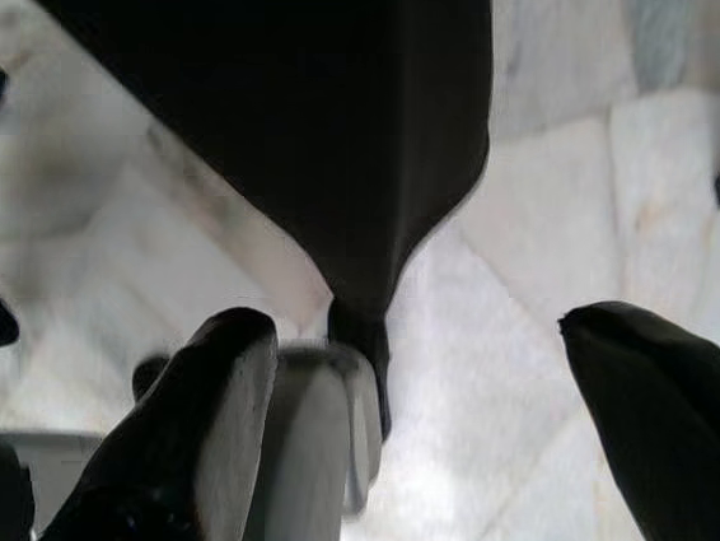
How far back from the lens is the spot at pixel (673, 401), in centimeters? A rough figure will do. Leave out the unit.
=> 7
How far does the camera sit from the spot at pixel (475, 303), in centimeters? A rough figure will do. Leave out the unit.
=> 63
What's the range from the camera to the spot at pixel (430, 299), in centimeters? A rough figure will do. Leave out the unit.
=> 63
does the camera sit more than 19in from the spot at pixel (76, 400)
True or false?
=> true
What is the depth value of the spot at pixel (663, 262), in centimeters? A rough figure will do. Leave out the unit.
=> 63
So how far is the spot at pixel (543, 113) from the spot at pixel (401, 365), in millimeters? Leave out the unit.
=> 348
